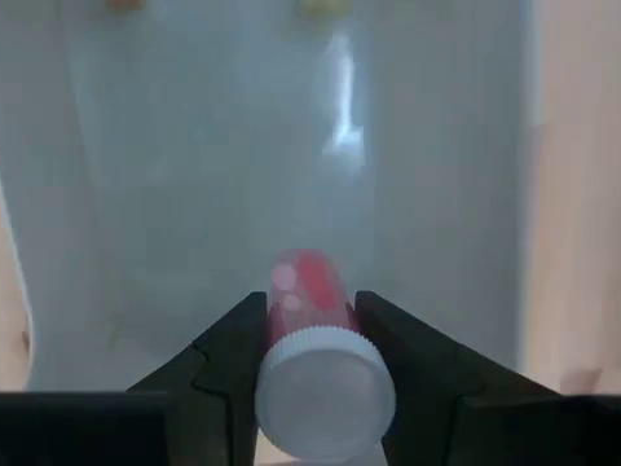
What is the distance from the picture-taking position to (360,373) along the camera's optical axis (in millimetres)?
72

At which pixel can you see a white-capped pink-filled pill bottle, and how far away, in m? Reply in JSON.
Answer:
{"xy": [312, 356], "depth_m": 0.070}

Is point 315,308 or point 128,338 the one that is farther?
point 128,338

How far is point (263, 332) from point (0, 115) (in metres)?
0.14

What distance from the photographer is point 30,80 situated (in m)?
0.15

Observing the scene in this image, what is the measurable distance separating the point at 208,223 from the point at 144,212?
0.087 feet

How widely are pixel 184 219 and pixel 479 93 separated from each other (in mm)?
129

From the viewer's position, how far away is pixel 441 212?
0.591ft

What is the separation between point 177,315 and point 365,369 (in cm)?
12.3

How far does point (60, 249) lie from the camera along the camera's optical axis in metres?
0.16

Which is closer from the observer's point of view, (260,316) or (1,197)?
(260,316)

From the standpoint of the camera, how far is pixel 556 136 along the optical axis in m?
0.18

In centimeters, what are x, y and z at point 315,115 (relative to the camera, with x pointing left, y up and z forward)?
(-0.1, 4.6, 16.7)

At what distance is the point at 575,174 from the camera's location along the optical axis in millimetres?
188

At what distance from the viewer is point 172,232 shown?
16.8cm

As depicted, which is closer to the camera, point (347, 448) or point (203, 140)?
point (347, 448)

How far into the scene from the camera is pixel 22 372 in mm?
171

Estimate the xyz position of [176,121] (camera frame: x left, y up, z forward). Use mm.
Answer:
(52, 44, 160)
